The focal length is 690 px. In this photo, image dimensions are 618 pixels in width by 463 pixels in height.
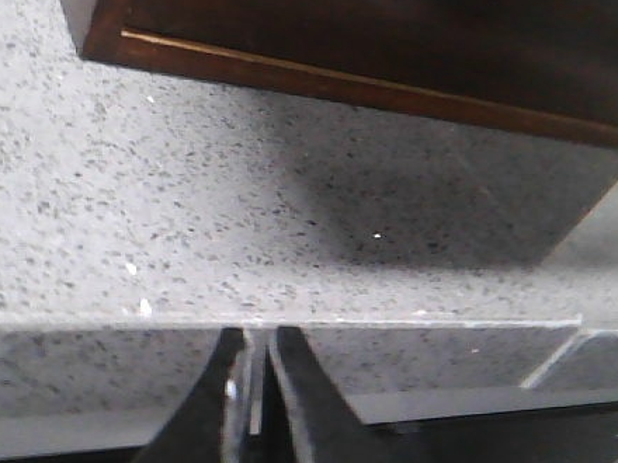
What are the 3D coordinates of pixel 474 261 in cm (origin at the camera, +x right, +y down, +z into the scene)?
(5.9, 1.1, 25.8)

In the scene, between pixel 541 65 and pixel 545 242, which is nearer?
pixel 545 242

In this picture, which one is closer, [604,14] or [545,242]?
[545,242]

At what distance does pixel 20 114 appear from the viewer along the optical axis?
201 millimetres

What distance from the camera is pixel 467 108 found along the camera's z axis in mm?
332

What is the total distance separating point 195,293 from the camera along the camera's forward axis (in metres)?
0.184

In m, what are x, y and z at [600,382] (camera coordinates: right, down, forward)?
(0.117, 0.060, 0.297)

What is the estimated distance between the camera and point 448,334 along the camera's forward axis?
0.230 metres

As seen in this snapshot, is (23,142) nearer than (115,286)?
No

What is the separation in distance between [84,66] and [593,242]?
224 millimetres

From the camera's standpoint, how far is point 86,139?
207 mm

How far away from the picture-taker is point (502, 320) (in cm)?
23.9

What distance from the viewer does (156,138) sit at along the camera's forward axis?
223mm

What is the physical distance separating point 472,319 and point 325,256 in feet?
0.176

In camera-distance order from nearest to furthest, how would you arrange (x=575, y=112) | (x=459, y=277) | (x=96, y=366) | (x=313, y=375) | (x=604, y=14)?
1. (x=313, y=375)
2. (x=96, y=366)
3. (x=459, y=277)
4. (x=604, y=14)
5. (x=575, y=112)

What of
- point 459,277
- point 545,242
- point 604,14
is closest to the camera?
point 459,277

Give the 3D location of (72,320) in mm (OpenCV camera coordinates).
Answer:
(-55, 21, 160)

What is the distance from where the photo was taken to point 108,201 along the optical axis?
193mm

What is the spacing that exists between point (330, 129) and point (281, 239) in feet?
0.257

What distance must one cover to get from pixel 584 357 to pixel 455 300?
0.234ft

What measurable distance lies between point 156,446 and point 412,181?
0.699 feet

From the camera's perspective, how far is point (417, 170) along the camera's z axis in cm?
28.8

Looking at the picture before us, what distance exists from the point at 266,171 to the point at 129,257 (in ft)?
0.231
